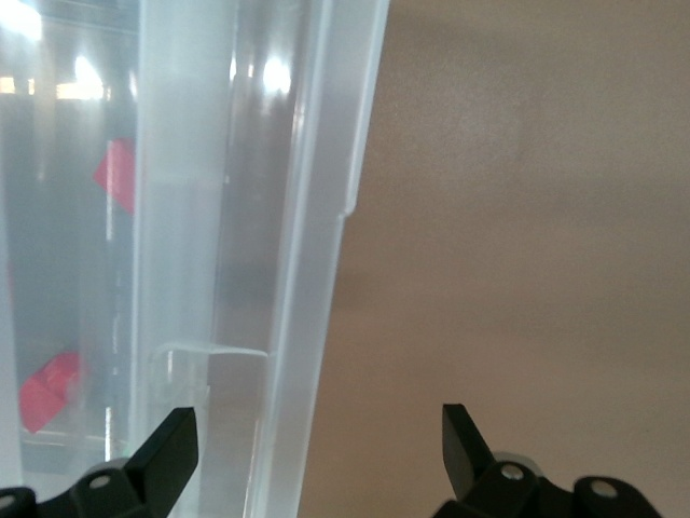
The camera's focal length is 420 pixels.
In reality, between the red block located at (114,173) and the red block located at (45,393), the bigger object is the red block located at (45,393).
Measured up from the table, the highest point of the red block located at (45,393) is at 2.8 centimeters.
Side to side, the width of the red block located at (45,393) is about 3.0 centimeters.
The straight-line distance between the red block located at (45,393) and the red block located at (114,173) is 16.8 centimeters.
